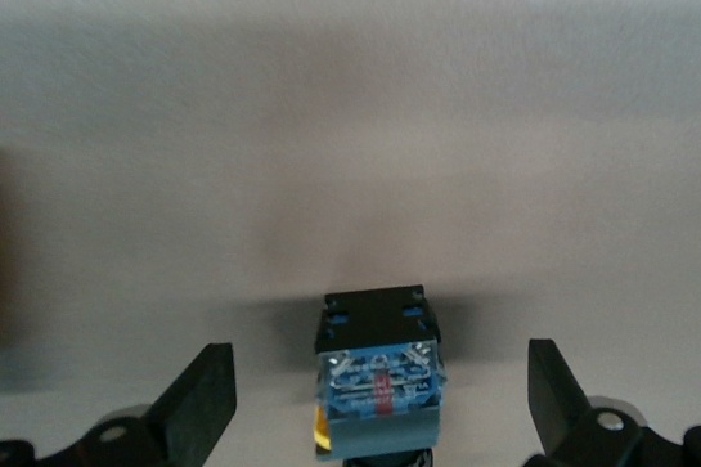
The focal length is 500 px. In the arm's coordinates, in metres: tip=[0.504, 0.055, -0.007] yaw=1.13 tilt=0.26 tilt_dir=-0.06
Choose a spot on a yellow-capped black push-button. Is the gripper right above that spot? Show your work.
Yellow-capped black push-button: at (377, 381)
Where the gripper would land: (384, 352)
Gap right in the image ~ -0.003 m
Gap up in the image ~ 0.009 m, after correcting for the viewing angle (in raw pixels, the point is below the landing spot)
Image right, in the arm's axes = (cos(yaw), sin(yaw)) = (cos(1.13), sin(1.13)) = (0.427, 0.904)
Image up, in the arm's axes = (-sin(yaw), cos(yaw)) = (-0.904, 0.427)
Move = gap right * image right + gap up * image up = -0.003 * (0.427, 0.904) + 0.009 * (-0.904, 0.427) = (-0.009, 0.001) m
Target = tip + move = (0.504, 0.055) + (-0.009, 0.001) = (0.495, 0.056) m
Distance to move = sqrt((-0.009)**2 + 0.001**2) = 0.009 m
Lined up (within 0.02 m)? 0.009 < 0.02, so yes
